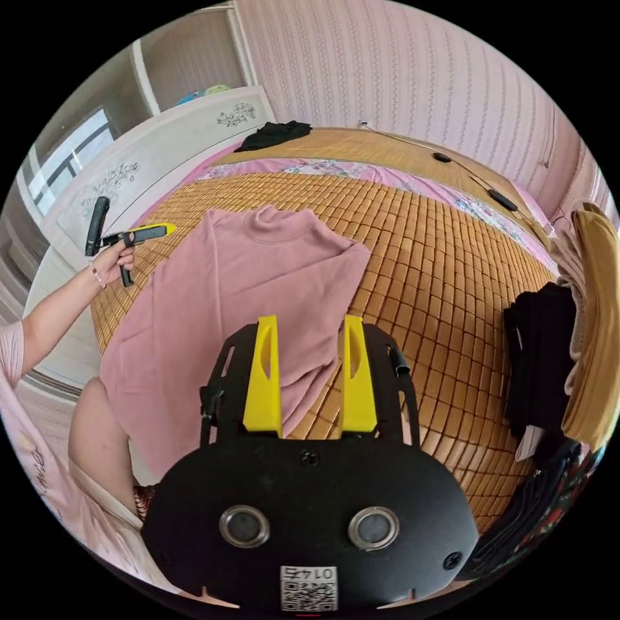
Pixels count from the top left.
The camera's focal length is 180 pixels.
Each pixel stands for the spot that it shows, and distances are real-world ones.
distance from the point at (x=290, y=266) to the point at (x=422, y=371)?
26.9 centimeters
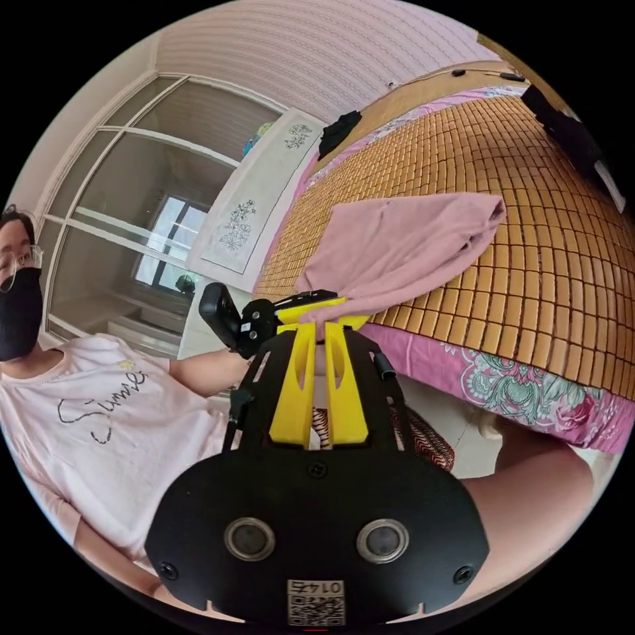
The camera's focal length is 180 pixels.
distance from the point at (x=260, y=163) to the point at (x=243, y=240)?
71.3 centimeters
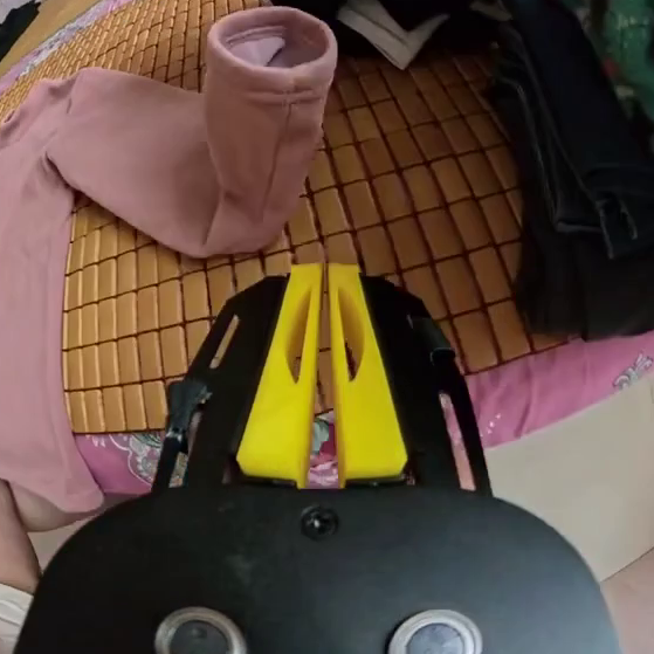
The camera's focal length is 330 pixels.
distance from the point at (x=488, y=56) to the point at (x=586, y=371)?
30.5 centimeters
